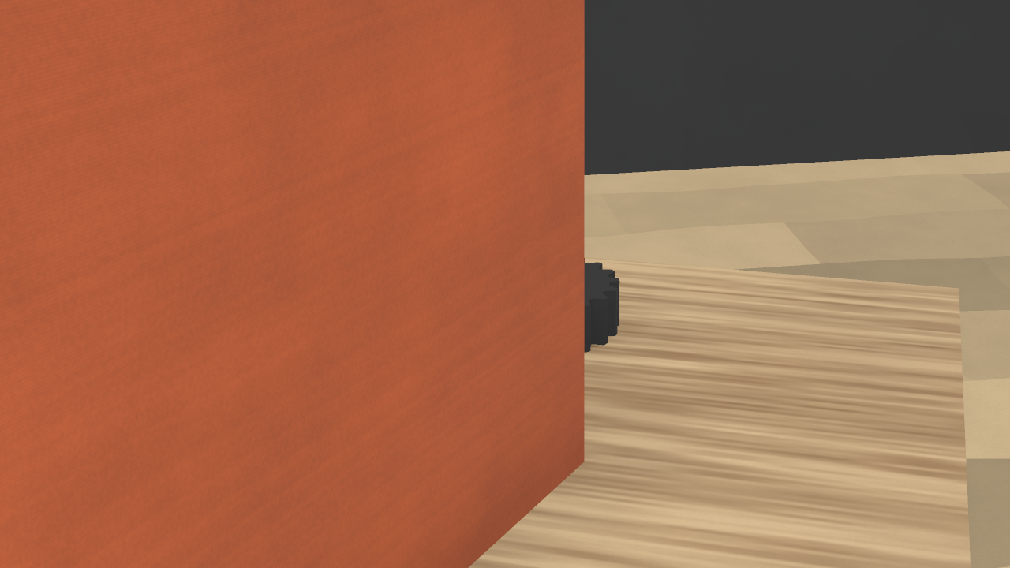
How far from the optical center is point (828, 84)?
0.911m

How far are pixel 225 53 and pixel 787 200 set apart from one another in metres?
0.373

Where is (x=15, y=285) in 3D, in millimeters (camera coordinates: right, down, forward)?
(-68, 0, 192)

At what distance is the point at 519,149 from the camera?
12.00 inches

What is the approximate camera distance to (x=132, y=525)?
0.724ft

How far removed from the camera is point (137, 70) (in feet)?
0.669

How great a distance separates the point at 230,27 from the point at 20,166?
0.149ft

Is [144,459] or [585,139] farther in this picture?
[585,139]

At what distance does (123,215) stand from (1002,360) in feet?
0.975

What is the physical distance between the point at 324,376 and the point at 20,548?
7.1 cm

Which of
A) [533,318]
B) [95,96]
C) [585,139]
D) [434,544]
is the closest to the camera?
[95,96]

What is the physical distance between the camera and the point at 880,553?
0.322m

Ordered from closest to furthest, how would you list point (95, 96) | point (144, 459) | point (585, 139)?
1. point (95, 96)
2. point (144, 459)
3. point (585, 139)

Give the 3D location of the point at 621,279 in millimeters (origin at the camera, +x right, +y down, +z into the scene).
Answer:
(41, -2, 481)

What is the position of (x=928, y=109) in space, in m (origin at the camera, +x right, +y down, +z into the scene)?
(0.285, -0.118, 0.926)

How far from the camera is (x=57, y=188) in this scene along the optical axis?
0.195 meters

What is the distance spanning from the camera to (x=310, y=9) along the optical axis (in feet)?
0.771

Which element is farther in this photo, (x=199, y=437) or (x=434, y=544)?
(x=434, y=544)

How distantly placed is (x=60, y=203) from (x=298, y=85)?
0.054 meters

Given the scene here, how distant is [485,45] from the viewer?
285mm

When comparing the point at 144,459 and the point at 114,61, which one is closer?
the point at 114,61

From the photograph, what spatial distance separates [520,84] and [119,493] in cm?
13.0

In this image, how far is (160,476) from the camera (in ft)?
0.735
